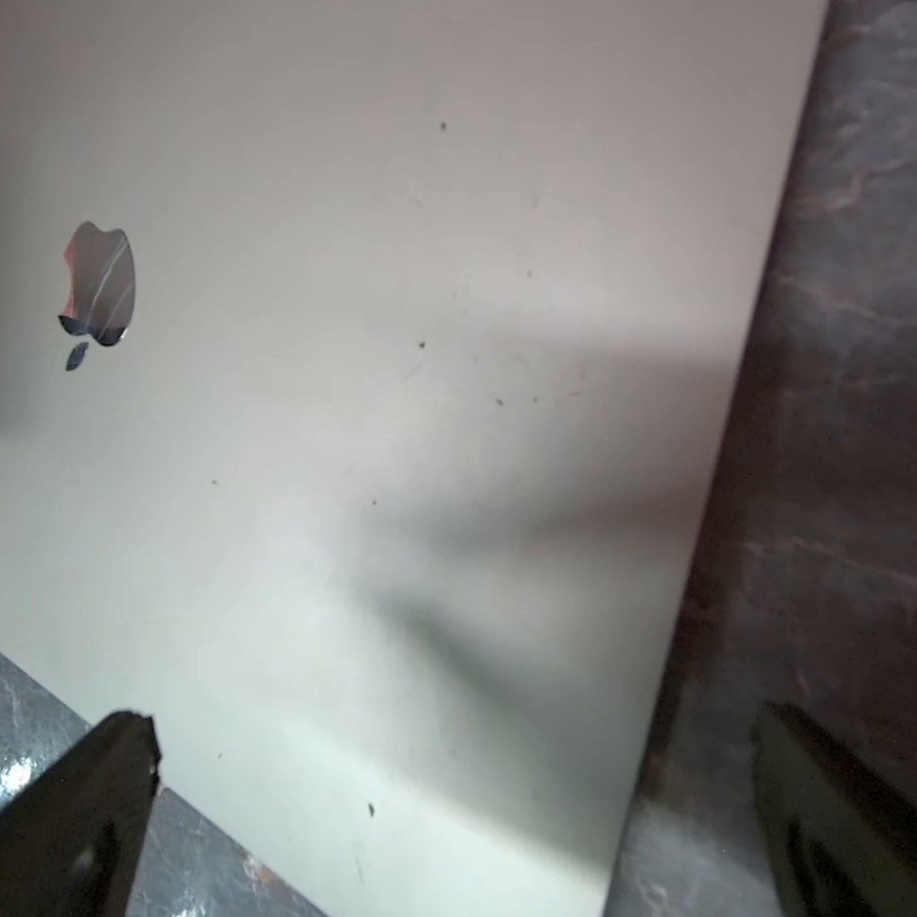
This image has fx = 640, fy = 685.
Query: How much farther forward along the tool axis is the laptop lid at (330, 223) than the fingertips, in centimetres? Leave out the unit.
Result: 7.0
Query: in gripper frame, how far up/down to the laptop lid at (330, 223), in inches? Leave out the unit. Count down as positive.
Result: -2.2
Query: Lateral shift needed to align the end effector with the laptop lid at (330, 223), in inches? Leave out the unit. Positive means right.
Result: -1.0
